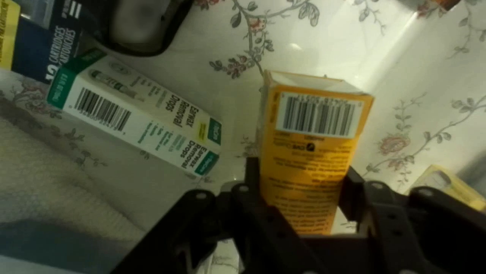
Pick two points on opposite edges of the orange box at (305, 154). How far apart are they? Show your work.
Actual span ≈ 4.6 cm
Edges: (259, 148), (351, 161)
Span in pixels = √((351 − 259)² + (161 − 148)²) = 93 px
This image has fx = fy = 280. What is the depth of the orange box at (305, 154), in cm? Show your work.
Distance = focal length × actual span ÷ span in pixels = 280 × 4.6 ÷ 93 = 13.8 cm
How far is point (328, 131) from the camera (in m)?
0.13
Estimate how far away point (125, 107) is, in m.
0.17
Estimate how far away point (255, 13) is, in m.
0.19
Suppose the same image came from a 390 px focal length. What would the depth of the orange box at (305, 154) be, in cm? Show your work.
Distance = focal length × actual span ÷ span in pixels = 390 × 4.6 ÷ 93 = 19.3 cm
